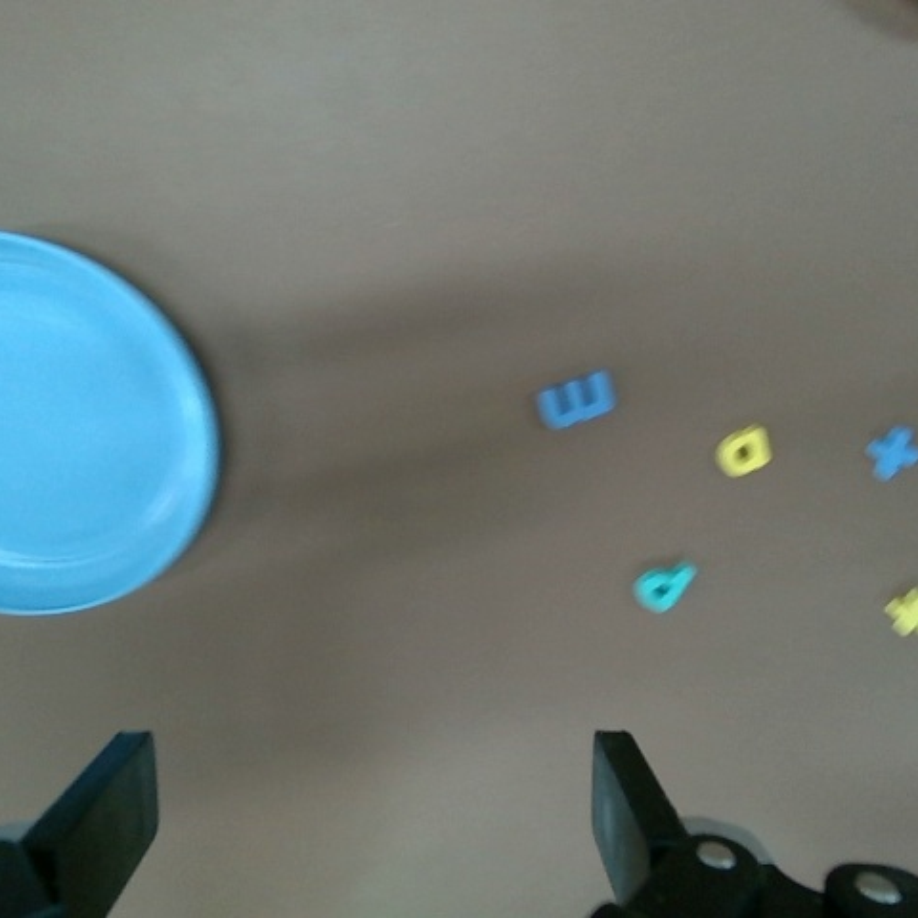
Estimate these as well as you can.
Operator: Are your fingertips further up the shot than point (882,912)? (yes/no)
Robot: Yes
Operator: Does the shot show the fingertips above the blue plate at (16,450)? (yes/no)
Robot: No
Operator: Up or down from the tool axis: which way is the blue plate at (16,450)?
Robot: up
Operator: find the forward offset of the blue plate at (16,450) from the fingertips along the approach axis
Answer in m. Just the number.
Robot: 0.224
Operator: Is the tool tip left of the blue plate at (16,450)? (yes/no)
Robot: No
